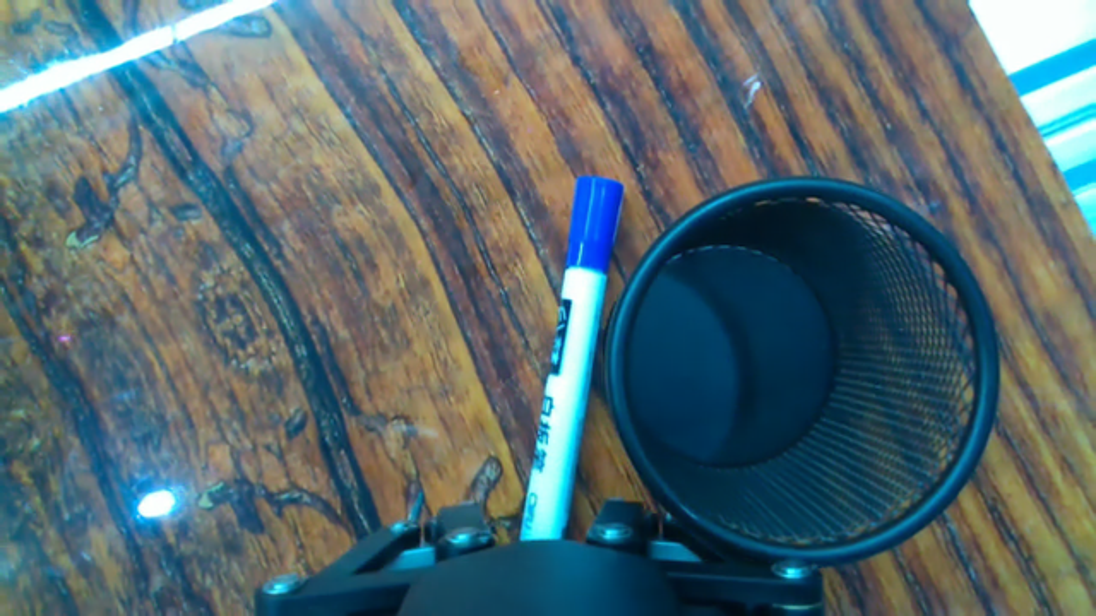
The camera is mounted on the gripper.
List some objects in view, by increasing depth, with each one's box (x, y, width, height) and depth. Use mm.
blue and white marker: [521, 176, 102, 365], 262 mm
black mesh pen holder: [603, 178, 395, 387], 271 mm

